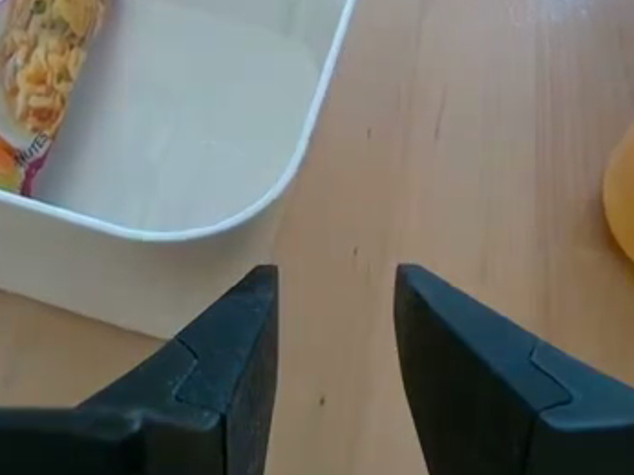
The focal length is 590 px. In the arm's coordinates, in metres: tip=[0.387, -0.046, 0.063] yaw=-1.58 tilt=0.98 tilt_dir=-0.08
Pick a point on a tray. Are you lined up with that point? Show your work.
Tray: at (221, 123)
Going straight down, the gripper lands at: (291, 393)
Offset right in the picture ≈ -0.025 m
Offset up in the picture ≈ 0.090 m
Picture right, in the arm's axes = (cos(yaw), sin(yaw)) = (cos(-1.58), sin(-1.58)) = (-0.009, -1.000)
Picture up, in the arm's axes = (-sin(yaw), cos(yaw)) = (1.000, -0.009)
Move = offset right × picture right + offset up × picture up = -0.025 × (-0.009, -1.000) + 0.090 × (1.000, -0.009) = (0.090, 0.024) m
New position = tip + move = (0.387, -0.046) + (0.090, 0.024) = (0.477, -0.022) m
Distance to move = √(0.090² + 0.024²) = 0.093 m
Lined up (within 0.02 m)? 0.093 ≥ 0.02, so no
